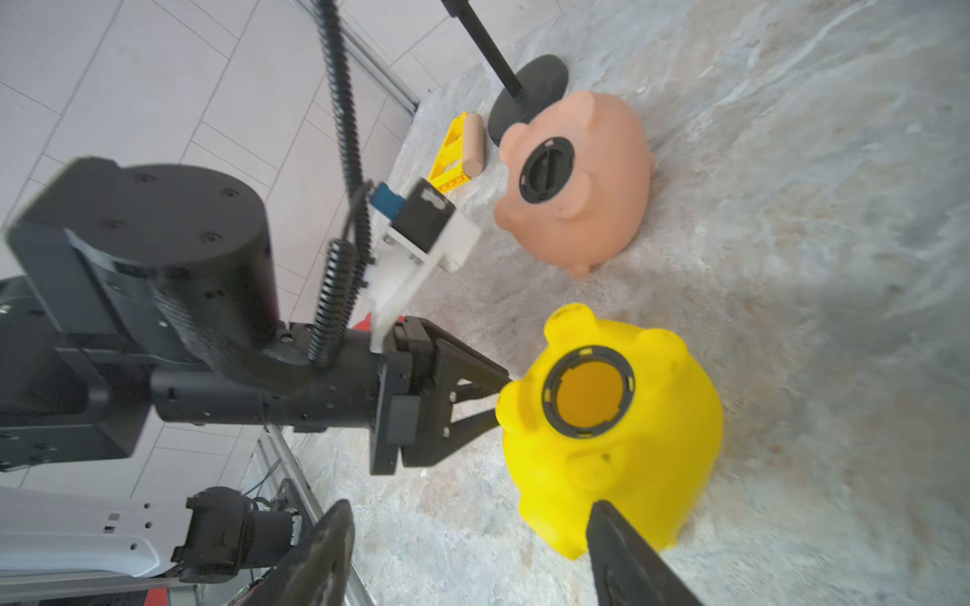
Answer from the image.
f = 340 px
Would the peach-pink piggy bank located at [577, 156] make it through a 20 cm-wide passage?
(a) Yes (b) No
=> a
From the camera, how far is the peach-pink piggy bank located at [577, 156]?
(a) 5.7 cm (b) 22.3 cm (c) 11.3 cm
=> b
